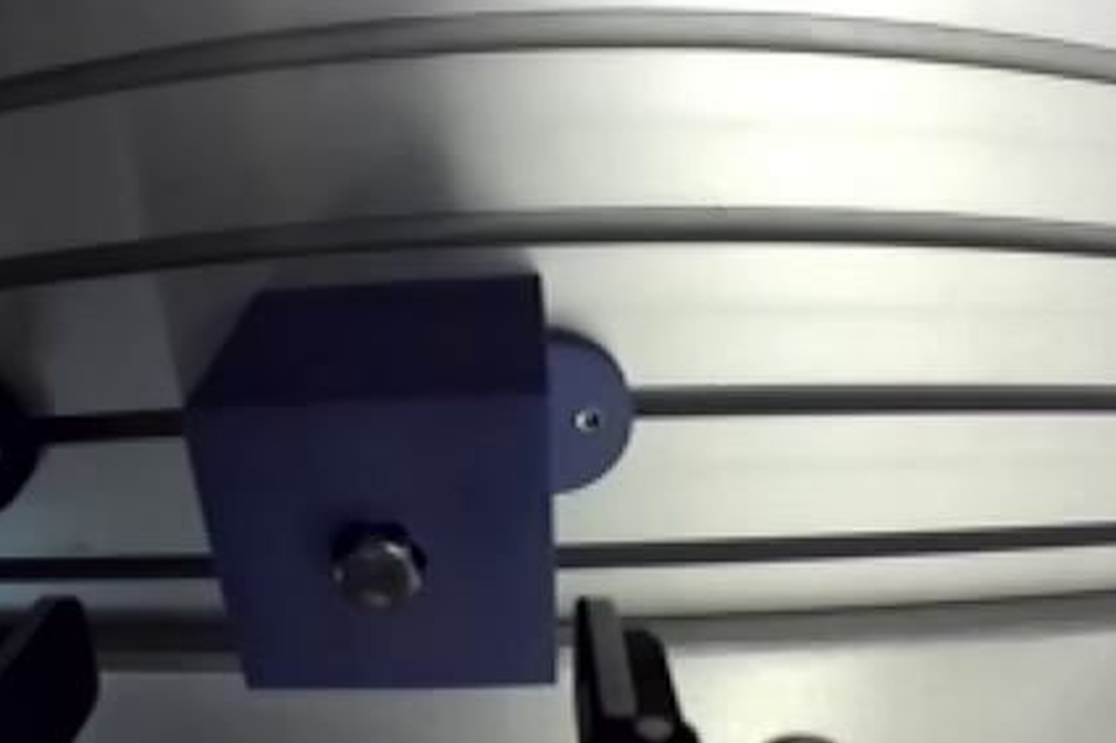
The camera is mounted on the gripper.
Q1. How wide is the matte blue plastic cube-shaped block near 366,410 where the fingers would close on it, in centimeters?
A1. 7.2 centimeters.

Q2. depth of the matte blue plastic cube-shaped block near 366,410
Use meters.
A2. 0.196 meters.

